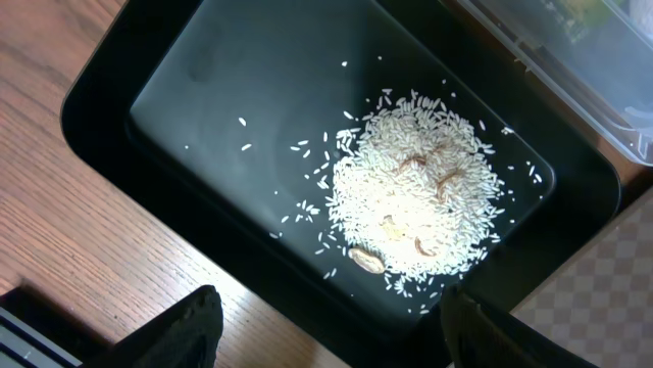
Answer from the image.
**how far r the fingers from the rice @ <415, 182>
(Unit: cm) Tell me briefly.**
Distance from the fingertips to the rice @ <415, 182>: 13.2 cm.

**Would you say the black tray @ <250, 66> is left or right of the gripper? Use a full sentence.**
In this image, the black tray @ <250, 66> sits on the gripper's left.

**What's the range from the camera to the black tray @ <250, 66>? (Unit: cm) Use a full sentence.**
The estimated depth of the black tray @ <250, 66> from the camera is 20.8 cm.

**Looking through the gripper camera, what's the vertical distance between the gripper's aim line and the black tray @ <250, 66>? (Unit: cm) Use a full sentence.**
The TCP, moving up or down in the tool frame to center on the black tray @ <250, 66>, needs to go 4.7 cm up.

